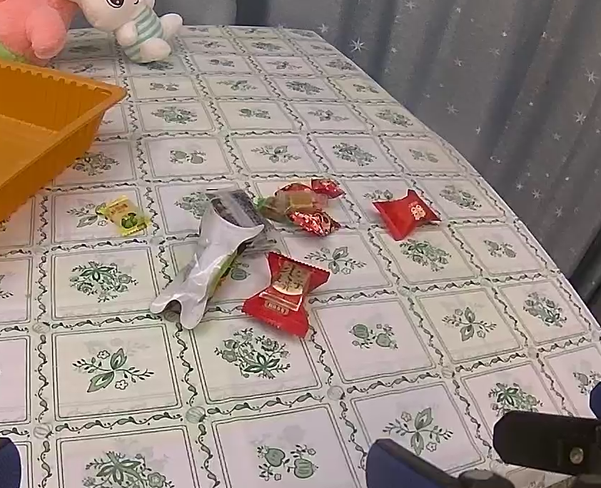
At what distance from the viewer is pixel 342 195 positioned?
0.563 meters

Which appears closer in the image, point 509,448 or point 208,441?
point 509,448

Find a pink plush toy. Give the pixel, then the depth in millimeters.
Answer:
(15, 23), 570 millimeters

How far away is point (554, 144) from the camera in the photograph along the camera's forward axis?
1.289 m

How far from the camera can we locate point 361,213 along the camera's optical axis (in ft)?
1.789

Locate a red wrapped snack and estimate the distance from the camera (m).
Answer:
(285, 293), 0.396 m

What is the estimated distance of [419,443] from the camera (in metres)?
0.351

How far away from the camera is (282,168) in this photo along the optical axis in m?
0.577

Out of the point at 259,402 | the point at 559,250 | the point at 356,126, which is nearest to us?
the point at 259,402

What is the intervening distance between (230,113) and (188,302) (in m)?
0.337

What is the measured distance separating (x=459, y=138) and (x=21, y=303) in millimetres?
1042

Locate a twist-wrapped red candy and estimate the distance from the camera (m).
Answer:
[320,222], 0.484 m

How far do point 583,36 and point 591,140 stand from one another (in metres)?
0.272

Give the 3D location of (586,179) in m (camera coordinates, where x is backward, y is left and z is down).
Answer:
(-1.290, -0.781, -0.193)

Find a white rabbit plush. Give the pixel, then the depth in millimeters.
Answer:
[123,8], 658 millimeters

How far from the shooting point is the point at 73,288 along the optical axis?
0.389 metres

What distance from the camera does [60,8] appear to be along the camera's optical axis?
62.5cm

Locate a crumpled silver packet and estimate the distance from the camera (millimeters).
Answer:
(211, 262), 405 millimeters

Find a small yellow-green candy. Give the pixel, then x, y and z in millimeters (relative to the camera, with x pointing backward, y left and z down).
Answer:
[125, 217], at (-449, 152, -25)

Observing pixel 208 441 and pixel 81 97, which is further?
pixel 81 97

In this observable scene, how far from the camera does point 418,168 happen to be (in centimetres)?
64.4

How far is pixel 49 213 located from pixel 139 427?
0.784 feet

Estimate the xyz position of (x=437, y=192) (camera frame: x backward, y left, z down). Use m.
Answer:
(-0.612, -0.162, -0.063)
